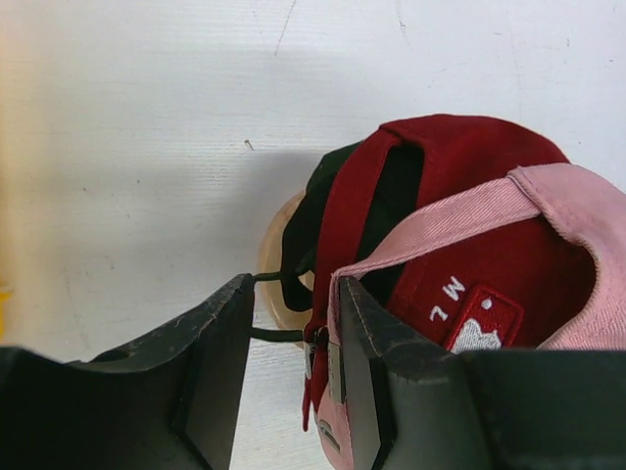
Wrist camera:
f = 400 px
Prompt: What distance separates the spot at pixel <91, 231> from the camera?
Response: 29.2 centimeters

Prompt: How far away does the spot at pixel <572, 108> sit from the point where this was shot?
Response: 42.4 centimeters

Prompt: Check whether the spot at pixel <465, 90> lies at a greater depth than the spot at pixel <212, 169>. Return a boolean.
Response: true

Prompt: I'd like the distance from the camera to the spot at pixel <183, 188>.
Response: 30.9 centimeters

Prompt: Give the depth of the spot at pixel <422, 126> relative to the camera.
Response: 16.1 centimeters

